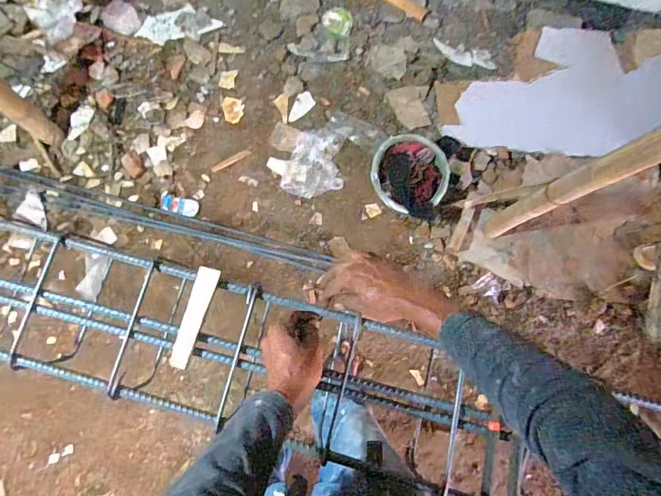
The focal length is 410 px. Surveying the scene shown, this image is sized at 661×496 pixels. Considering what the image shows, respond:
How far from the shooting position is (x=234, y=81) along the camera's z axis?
152.9 centimetres

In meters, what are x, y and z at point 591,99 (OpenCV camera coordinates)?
(1.015, -0.578, 1.583)

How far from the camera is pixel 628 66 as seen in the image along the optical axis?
1.53 meters

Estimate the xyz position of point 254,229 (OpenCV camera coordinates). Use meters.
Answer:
(-0.265, -0.063, 1.422)

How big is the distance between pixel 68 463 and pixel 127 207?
0.82 m

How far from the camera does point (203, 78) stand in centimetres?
152.9

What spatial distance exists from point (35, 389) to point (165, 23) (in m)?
1.37

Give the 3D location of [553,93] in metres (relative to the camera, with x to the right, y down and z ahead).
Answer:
(0.875, -0.604, 1.595)

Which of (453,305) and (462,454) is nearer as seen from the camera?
(462,454)

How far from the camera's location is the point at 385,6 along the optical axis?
1.60 metres

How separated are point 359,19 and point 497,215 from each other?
36.78 inches

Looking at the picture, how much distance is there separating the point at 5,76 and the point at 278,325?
1630 millimetres

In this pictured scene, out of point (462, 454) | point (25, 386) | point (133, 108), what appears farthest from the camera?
point (133, 108)

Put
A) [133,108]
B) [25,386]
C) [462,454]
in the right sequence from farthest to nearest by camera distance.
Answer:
[133,108] > [25,386] > [462,454]

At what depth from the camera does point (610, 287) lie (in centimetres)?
135.3

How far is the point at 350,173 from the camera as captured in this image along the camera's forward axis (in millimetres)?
1455

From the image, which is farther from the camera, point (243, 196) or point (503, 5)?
point (503, 5)

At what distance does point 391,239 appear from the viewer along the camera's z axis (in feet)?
4.69

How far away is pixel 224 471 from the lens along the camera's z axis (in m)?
0.38

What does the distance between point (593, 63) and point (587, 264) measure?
788 mm

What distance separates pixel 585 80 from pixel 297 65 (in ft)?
3.64

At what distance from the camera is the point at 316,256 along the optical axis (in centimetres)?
141.2
